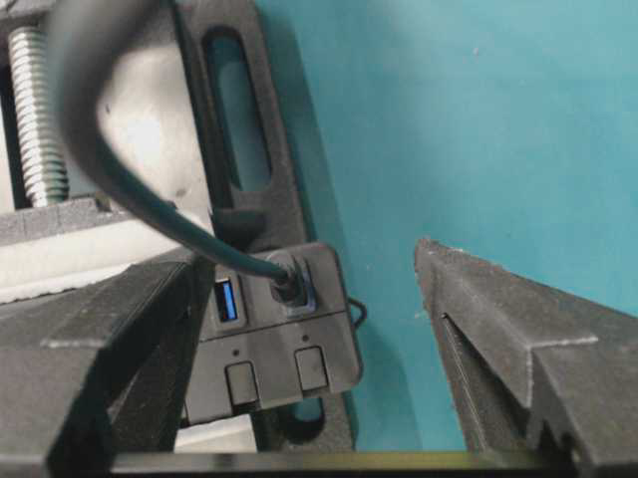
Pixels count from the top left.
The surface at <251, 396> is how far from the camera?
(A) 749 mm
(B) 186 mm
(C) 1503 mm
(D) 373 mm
B
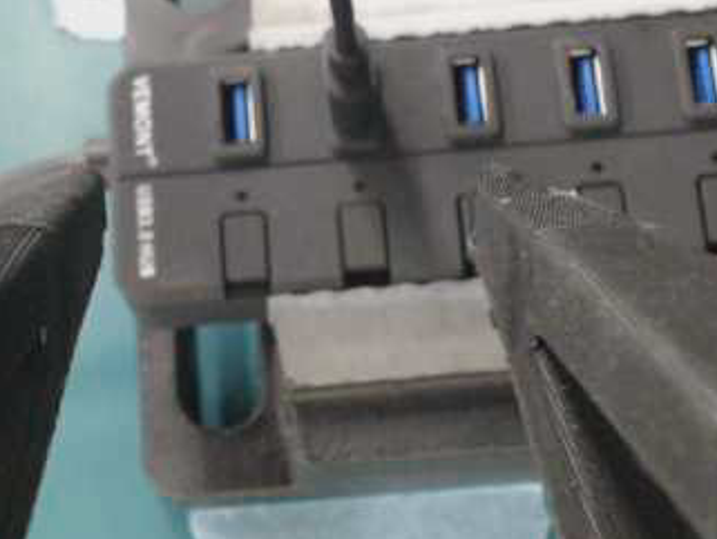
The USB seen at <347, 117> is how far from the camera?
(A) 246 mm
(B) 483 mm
A
